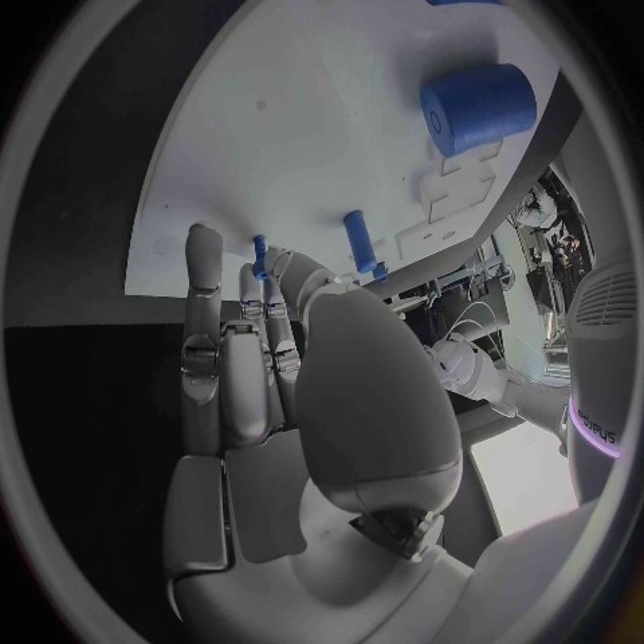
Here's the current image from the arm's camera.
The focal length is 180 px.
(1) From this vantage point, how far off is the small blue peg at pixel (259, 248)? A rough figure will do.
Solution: 115 mm
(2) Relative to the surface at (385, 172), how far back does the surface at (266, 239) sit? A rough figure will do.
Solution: 27 mm
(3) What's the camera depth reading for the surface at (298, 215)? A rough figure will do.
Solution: 111 mm
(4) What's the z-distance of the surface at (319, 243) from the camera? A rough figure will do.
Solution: 156 mm
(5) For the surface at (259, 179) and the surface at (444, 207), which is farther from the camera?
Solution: The surface at (444, 207)
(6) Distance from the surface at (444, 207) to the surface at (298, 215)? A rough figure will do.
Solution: 128 mm
